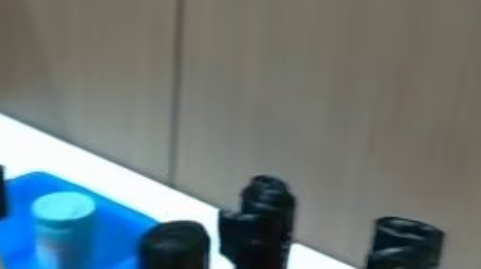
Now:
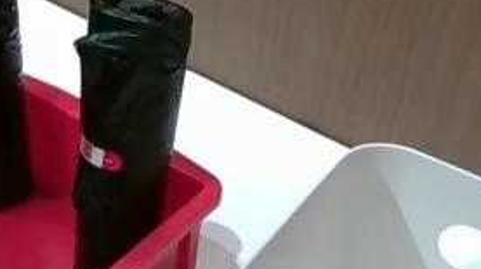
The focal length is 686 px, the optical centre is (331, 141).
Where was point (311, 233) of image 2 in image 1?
out of view
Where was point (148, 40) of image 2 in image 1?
[419, 253]
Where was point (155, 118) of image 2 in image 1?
out of view
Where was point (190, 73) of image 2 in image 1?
out of view
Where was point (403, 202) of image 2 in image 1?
out of view
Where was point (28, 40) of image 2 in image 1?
hidden
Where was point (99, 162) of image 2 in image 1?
out of view
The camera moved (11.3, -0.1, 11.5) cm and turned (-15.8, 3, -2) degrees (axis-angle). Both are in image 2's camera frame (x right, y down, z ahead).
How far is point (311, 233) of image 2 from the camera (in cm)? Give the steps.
Match in image 1: out of view, so can't triangulate
Estimated depth ≈ 32.9 cm
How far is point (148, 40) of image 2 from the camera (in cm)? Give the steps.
Match in image 1: (419, 253)
Lens distortion: small
Without the rotation = (419, 253) rotated by (15.8, -3, 2) degrees = (381, 65)
Disparity in x = 381 - 148 = 233 px
Pixels from centre = 381 - 331 = 50 px
Depth = (focal length * move right - pixels from centre * move ahead) / disparity = (686 * 11.3 - 50 * 11.5) / 233 = (7751.8 - 575) / 233 = 7176.8 / 233 = 30.8 cm
